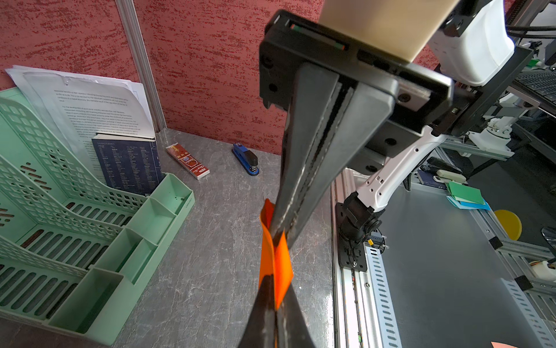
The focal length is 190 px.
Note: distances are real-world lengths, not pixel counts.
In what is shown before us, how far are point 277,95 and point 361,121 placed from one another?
6.0cm

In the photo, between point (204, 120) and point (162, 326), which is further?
point (204, 120)

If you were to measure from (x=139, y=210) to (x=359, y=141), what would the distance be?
0.506m

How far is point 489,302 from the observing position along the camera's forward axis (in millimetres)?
489

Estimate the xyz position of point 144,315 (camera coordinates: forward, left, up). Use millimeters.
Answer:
(388, 262, -265)

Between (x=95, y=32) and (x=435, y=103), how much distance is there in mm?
780

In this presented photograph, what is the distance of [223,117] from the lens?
774 mm

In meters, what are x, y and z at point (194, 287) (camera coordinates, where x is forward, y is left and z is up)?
(0.432, 0.180, -0.238)

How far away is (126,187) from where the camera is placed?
0.512 metres

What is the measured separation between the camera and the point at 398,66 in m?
0.097

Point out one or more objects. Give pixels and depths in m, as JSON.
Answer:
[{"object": "square paper", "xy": [275, 258], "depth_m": 0.084}]

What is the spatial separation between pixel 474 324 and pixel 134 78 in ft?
3.828

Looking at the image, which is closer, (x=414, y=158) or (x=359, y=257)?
(x=414, y=158)

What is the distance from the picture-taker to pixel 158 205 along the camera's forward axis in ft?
1.585

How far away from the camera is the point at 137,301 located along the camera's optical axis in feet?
1.307

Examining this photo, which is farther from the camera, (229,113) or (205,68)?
(229,113)

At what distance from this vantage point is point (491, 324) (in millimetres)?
456

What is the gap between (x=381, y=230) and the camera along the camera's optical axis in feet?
1.965
